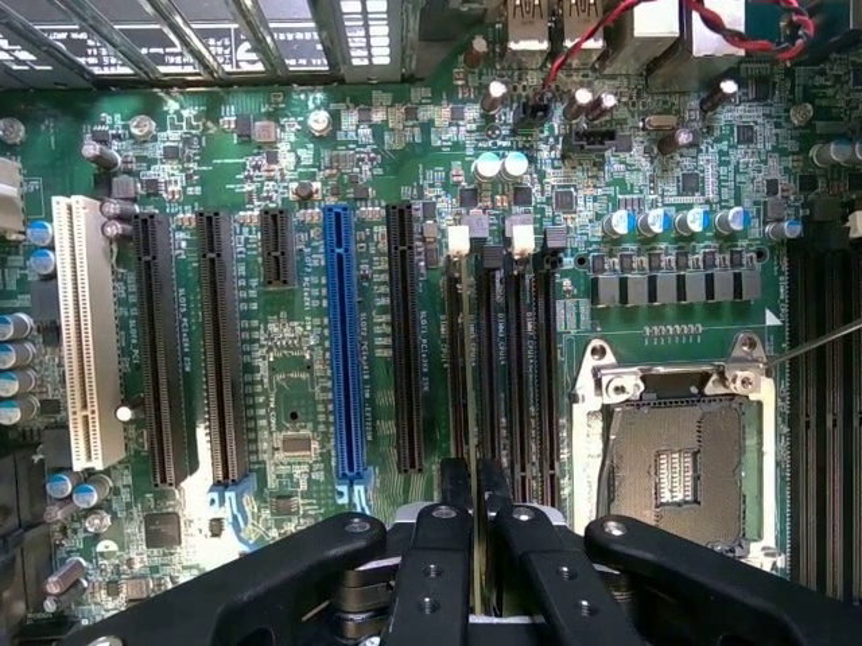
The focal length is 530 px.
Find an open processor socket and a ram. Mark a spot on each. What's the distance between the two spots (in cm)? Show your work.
Open processor socket: pixel (675, 464), depth ≈ 19.2 cm
Ram: pixel (466, 364), depth ≈ 18.4 cm
Difference in the image plane ≈ 8.5 cm
Depth difference = 19.2 - 18.4 = 0.8 cm
Total distance = sqrt(difference in the image plane^2 + depth difference^2) = sqrt(8.5^2 + 0.8^2) = 8.5 cm
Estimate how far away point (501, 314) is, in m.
0.185
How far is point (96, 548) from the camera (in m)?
0.182
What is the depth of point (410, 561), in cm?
9.1
